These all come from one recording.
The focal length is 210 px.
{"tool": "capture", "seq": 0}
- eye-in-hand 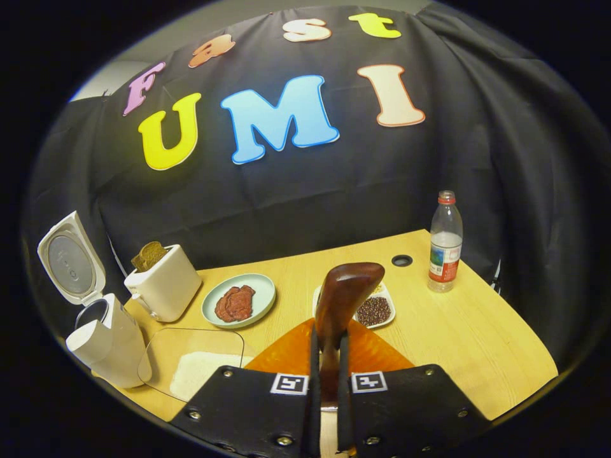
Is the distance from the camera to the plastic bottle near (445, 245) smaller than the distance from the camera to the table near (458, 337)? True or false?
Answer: false
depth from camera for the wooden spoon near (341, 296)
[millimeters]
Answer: The wooden spoon near (341, 296) sits about 92 mm away.
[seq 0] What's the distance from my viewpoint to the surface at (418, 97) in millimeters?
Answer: The surface at (418, 97) sits about 489 mm away.
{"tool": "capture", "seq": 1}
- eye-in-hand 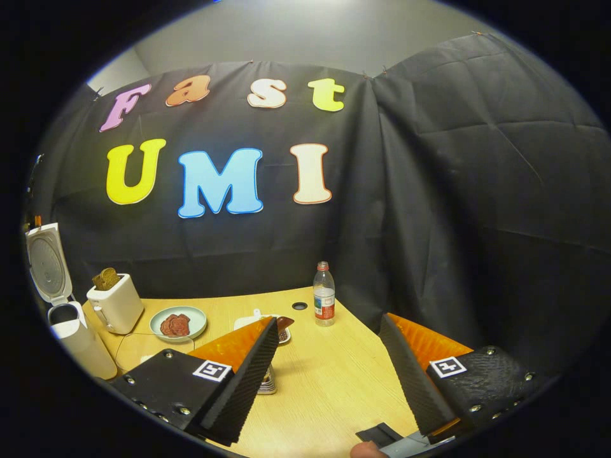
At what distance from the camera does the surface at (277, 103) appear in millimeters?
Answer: Maybe 828 mm.
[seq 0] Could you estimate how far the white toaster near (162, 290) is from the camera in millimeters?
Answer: 426 mm from the camera.
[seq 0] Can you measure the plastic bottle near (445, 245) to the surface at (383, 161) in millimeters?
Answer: About 413 mm apart.
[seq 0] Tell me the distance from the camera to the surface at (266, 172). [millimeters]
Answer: The surface at (266, 172) sits about 644 mm away.
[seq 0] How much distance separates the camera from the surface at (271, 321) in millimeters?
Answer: Roughly 408 mm.
